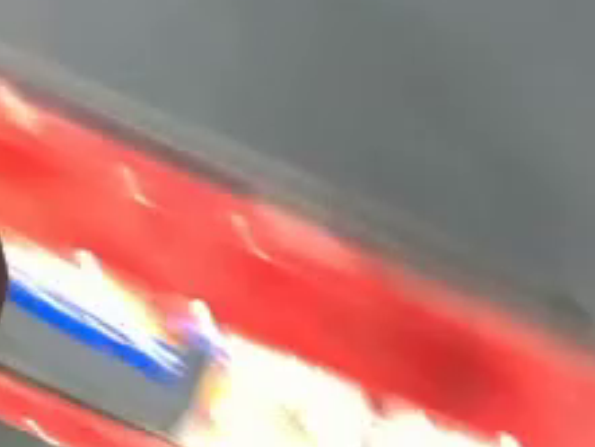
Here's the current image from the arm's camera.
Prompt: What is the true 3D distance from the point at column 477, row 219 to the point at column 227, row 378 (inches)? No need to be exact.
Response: I get 16 in.

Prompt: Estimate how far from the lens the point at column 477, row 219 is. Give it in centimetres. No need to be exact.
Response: The depth is 22 cm.

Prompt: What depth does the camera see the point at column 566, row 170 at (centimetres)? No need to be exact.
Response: Approximately 23 cm.

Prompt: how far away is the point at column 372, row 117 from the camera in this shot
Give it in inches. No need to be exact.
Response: Roughly 9 in from the viewpoint.

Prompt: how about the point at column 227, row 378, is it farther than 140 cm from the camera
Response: no

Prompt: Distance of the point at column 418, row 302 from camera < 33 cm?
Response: yes

